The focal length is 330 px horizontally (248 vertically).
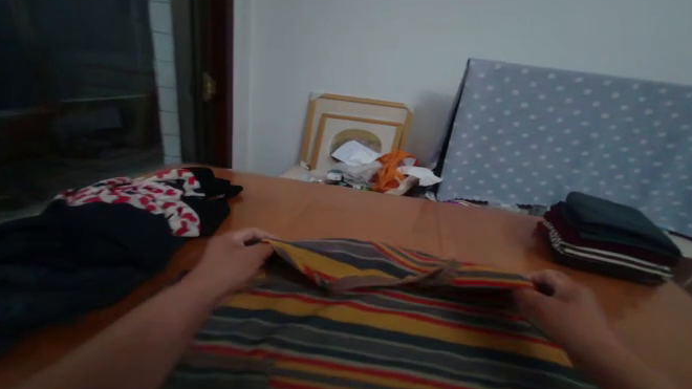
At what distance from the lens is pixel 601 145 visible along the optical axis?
48.38 inches

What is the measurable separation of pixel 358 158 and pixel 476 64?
0.70 metres

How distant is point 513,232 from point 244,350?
0.63 metres

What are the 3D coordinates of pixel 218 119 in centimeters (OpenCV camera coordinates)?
(-51.9, -41.2, 136.9)

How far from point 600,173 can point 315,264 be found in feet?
4.57

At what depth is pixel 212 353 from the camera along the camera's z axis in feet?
1.31

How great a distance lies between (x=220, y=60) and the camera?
1245 millimetres

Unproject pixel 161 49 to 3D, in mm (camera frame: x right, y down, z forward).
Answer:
(-713, -746, 1281)

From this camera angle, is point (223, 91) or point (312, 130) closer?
point (223, 91)

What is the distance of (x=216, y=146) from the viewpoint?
4.687ft

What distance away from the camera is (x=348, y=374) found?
0.38 m

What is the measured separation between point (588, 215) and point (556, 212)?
8.4 cm

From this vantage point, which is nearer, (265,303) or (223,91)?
(265,303)

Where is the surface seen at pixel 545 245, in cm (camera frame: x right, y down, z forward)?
(43.8, 14.8, 72.3)

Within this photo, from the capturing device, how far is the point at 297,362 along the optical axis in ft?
1.28

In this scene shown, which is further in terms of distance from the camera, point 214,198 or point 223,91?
point 223,91

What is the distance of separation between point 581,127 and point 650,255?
868 mm

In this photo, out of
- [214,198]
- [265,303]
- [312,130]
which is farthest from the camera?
[312,130]

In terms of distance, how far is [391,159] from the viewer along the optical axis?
4.740 feet

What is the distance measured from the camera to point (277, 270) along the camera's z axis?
1.798ft

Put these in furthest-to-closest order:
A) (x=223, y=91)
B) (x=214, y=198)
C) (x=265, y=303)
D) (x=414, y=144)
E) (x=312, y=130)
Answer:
1. (x=414, y=144)
2. (x=312, y=130)
3. (x=223, y=91)
4. (x=214, y=198)
5. (x=265, y=303)

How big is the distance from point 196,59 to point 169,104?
0.33 m

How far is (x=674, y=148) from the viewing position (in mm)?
1209
